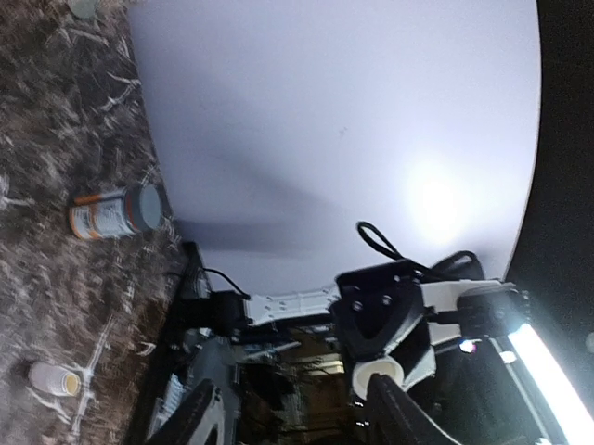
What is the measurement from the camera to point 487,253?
0.85m

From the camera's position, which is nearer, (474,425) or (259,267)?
(259,267)

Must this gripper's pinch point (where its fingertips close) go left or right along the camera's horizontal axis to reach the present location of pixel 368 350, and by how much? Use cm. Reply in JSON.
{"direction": "right", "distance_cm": 4.0}

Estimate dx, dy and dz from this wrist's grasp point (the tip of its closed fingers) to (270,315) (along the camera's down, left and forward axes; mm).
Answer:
(117, 37, 485)

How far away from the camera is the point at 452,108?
25.19 inches

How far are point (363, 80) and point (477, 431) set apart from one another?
401.2 centimetres

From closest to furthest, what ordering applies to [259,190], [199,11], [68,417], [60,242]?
1. [68,417]
2. [60,242]
3. [199,11]
4. [259,190]

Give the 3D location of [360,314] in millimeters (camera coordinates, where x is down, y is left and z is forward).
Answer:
(63, -50, 213)

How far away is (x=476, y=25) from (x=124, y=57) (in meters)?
0.74

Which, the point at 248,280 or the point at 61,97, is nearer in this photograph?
the point at 61,97

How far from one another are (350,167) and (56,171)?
585 millimetres

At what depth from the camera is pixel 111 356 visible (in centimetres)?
35.2

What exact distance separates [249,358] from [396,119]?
82.5 centimetres

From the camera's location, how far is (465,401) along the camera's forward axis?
3100 mm

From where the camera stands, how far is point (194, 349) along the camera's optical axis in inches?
24.94

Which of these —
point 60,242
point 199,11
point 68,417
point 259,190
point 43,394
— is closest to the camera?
point 43,394

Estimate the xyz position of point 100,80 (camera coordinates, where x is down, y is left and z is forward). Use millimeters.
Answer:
(-218, 285, 391)

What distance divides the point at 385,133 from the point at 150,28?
56.3 cm

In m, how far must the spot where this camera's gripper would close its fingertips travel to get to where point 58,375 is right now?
0.26

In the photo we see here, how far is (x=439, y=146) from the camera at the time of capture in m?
0.69

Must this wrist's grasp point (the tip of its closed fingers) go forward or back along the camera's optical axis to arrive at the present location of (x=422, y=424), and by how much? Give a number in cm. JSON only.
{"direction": "back", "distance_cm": 3.2}

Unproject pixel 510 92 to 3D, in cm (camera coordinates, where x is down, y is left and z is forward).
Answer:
(-32.7, -55.1, 61.3)

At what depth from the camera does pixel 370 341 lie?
16.3 cm

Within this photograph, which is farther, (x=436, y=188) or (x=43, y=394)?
(x=436, y=188)

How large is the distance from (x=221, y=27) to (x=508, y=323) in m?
0.67

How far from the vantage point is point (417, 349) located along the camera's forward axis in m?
0.21

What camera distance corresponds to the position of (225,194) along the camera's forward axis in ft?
2.40
